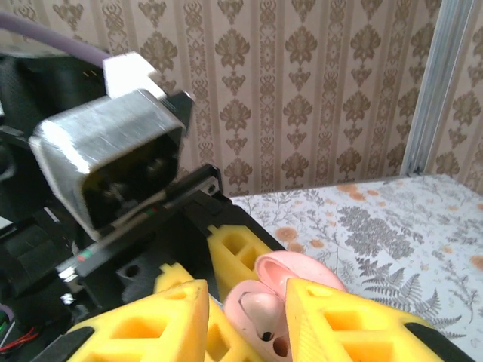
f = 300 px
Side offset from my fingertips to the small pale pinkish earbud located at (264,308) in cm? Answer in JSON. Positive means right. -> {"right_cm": 0.7}
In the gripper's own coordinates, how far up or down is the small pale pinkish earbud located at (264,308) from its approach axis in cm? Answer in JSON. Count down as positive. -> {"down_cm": 2.2}
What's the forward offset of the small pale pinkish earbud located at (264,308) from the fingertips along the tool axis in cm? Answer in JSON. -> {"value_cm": 1.3}
